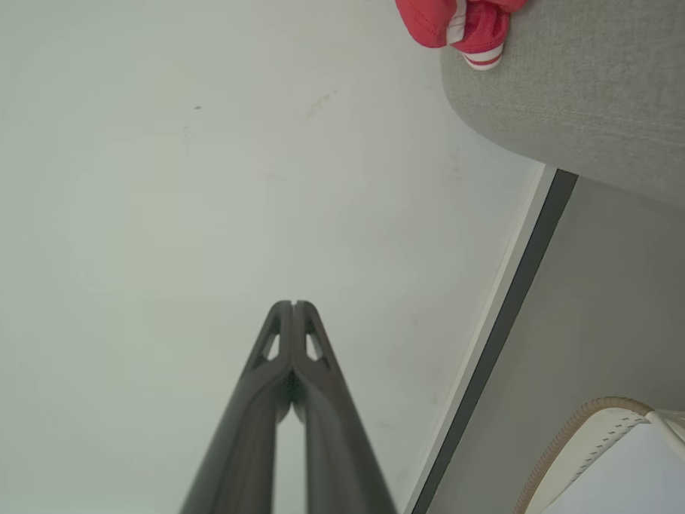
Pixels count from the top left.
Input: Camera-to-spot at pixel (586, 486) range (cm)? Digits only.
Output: 44.2
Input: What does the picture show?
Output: It shows a grey two-fingered gripper over a pale surface, with a grey fabric object, a red item and a cream object along the right side.
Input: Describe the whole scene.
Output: A grey gripper with two closed fingers points over a plain, pale surface with a few faint marks. At the top right, a red item with white trim sits by a rounded grey fabric object. A dark strip runs diagonally along the edge of the pale surface, and a cream object with a tan woven-looking edge is at the lower right.
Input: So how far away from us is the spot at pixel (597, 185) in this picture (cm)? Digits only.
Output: 61.2
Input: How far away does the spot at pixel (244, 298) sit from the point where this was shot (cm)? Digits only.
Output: 62.3
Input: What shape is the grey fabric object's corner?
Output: Smoothly rounded
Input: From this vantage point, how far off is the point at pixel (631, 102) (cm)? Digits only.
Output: 19.7
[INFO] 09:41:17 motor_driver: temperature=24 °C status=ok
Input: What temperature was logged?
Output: The logged temperature was 24 °C.
